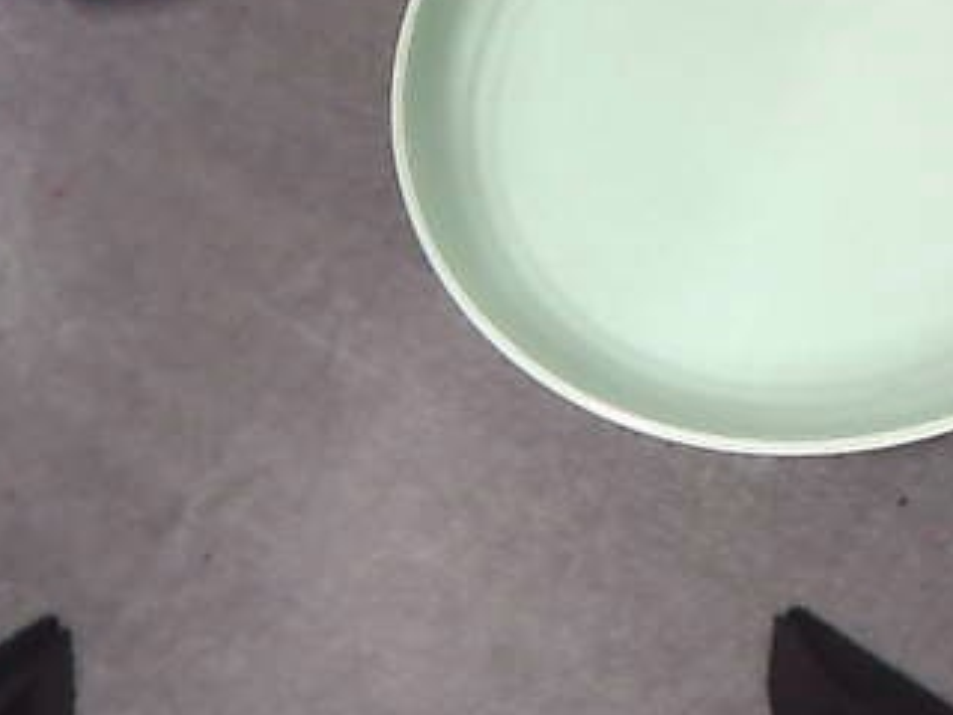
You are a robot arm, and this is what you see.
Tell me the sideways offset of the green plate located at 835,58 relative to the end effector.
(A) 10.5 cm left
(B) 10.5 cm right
(B)
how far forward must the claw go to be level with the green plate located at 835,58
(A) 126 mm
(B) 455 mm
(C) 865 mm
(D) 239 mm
(D)
